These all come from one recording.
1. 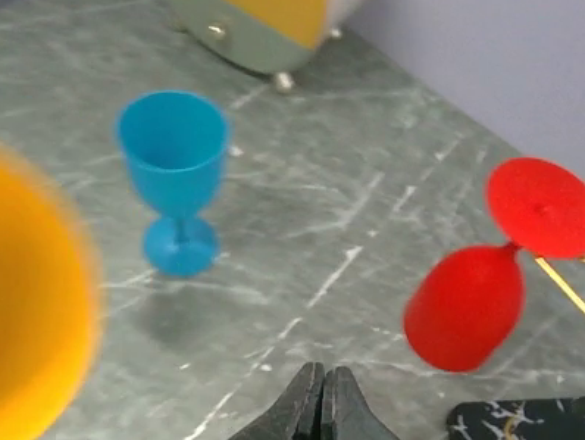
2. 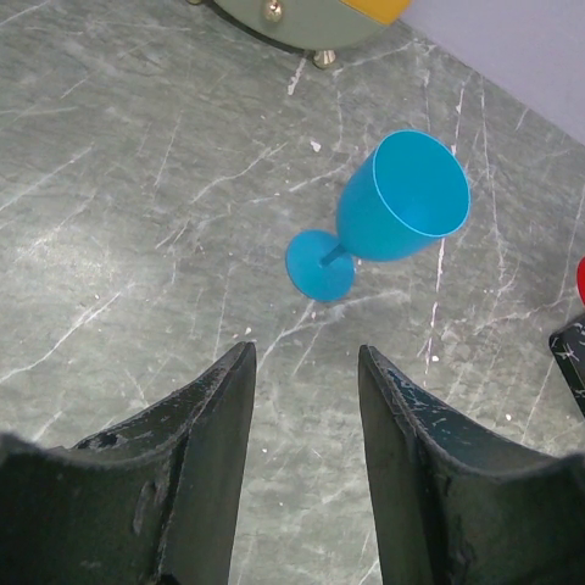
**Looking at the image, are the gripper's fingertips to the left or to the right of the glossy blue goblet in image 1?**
Right.

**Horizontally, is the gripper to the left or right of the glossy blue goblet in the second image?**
Left.

